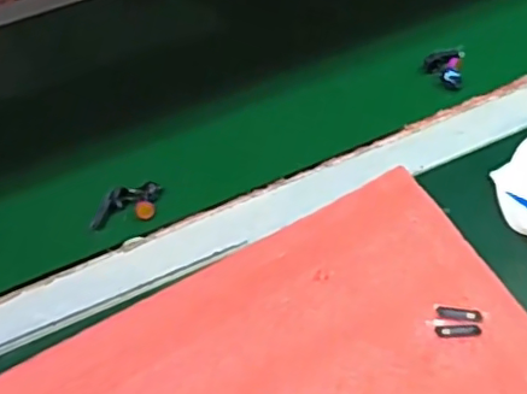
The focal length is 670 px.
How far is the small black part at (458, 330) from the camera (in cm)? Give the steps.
Edge pixels: (434, 332), (481, 330)
True span ≈ 2.8 cm
Span in the image = sqrt((481 - 434)^2 + (332 - 330)^2) = 47 px
Distance from the camera = focal length * true span / span in the image = 670 * 2.8 / 47 = 39.9 cm
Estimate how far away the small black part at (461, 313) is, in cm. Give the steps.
Edge pixels: (435, 311), (483, 317)
True span ≈ 2.9 cm
Span in the image = sqrt((483 - 435)^2 + (317 - 311)^2) = 48 px
Distance from the camera = focal length * true span / span in the image = 670 * 2.9 / 48 = 40.5 cm
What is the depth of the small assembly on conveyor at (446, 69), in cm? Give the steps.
Edge pixels: (422, 68), (460, 68)
True span ≈ 3.2 cm
Span in the image = 460 - 422 = 38 px
Distance from the camera = focal length * true span / span in the image = 670 * 3.2 / 38 = 56.4 cm
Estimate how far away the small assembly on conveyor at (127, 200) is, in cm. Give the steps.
Edge pixels: (90, 228), (162, 188)
True span ≈ 6.1 cm
Span in the image = sqrt((162 - 90)^2 + (228 - 188)^2) = 82 px
Distance from the camera = focal length * true span / span in the image = 670 * 6.1 / 82 = 49.8 cm
